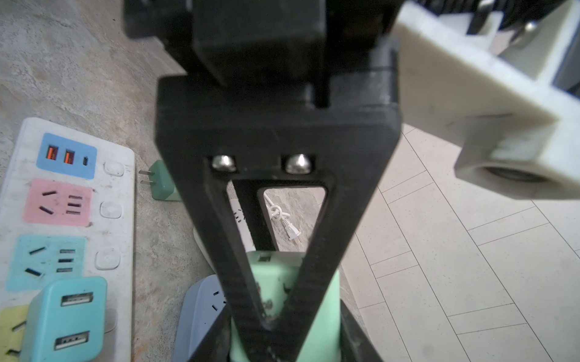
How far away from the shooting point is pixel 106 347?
0.13m

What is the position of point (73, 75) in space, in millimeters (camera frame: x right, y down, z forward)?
(-256, -118, 238)

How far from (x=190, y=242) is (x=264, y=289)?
0.722 ft

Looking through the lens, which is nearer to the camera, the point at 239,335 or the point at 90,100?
the point at 239,335

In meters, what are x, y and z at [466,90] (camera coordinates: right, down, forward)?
(0.059, -0.028, 0.074)

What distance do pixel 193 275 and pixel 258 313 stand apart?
0.21 m

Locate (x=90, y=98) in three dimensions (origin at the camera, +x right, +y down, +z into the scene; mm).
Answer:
(-239, -92, 239)

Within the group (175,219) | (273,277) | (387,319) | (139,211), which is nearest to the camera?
(273,277)

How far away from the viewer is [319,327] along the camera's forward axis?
71 mm

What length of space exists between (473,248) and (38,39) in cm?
84.7

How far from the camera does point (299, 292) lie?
0.202ft

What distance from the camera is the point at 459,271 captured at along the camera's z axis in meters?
0.52

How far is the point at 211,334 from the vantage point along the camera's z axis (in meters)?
0.07

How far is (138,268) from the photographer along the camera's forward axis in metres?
0.19

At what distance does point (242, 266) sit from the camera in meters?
0.06

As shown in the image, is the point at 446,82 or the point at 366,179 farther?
the point at 446,82

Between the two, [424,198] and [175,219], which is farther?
[424,198]

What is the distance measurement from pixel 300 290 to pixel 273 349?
0.95 inches

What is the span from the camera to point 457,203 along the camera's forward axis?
0.56 meters

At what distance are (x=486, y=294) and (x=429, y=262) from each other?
4.67 inches

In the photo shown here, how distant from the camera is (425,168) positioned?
61.6 centimetres

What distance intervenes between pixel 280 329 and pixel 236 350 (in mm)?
22

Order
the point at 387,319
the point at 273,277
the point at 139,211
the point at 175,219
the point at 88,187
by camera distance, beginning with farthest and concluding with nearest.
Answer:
the point at 387,319
the point at 175,219
the point at 139,211
the point at 88,187
the point at 273,277
